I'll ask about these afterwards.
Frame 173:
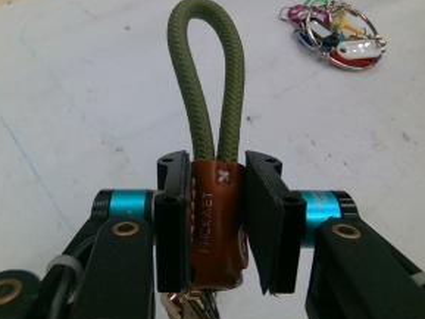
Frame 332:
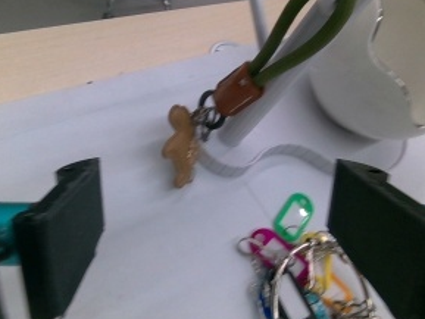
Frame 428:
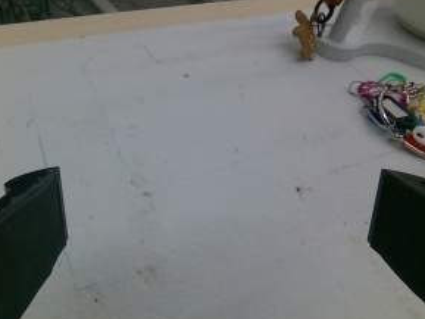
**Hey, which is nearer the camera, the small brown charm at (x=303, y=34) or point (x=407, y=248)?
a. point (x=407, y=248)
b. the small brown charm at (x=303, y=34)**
a.

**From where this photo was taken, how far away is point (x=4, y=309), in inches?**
2 inches

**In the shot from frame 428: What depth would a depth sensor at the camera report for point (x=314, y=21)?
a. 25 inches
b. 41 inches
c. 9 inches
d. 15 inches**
d.

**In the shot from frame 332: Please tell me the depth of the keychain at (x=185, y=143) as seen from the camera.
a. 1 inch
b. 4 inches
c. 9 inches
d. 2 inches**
c.

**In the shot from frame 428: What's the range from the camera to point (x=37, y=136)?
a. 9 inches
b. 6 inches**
a.

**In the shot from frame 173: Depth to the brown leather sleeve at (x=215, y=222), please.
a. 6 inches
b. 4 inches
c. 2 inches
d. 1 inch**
b.

